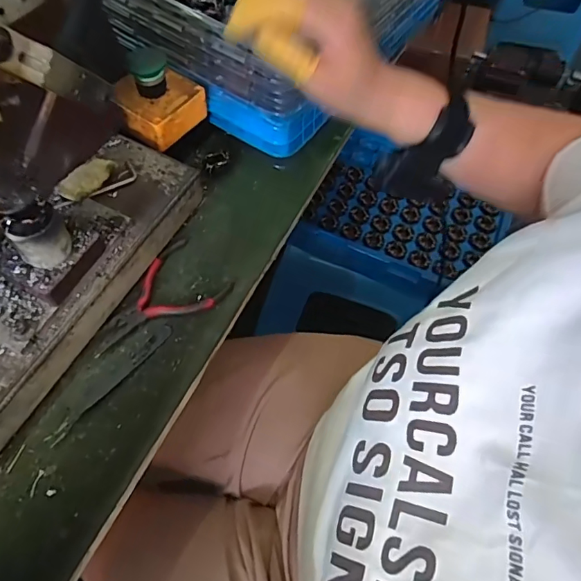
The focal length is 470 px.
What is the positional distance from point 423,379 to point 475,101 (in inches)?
10.26

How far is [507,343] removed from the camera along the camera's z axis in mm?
271

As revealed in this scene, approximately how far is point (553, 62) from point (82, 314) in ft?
3.26

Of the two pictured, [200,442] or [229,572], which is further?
[200,442]

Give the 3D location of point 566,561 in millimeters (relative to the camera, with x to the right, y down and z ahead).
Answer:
(109, 107, 207)

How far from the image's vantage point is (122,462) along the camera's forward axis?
13.38 inches

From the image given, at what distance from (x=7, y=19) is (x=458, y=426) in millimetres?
331

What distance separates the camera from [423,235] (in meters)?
0.77

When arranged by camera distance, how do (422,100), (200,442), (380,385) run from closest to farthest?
(380,385) → (422,100) → (200,442)

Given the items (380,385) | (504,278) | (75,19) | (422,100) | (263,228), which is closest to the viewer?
(75,19)

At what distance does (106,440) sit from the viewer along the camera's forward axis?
0.34 meters

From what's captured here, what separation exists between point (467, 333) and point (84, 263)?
26.3 cm

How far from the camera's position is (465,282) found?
32.6 cm

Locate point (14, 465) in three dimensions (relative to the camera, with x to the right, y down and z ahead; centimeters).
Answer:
(-19.8, 12.5, 32.7)

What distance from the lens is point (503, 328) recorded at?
0.902 ft

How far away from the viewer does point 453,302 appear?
12.57 inches

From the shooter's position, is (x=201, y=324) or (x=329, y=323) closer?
(x=201, y=324)

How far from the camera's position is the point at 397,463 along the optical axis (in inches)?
11.40

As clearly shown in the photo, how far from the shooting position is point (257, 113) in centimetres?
43.3

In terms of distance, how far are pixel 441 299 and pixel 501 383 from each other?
0.257 feet

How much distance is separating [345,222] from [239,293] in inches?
15.76

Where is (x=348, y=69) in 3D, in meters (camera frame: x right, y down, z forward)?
(0.042, -0.162, 0.334)
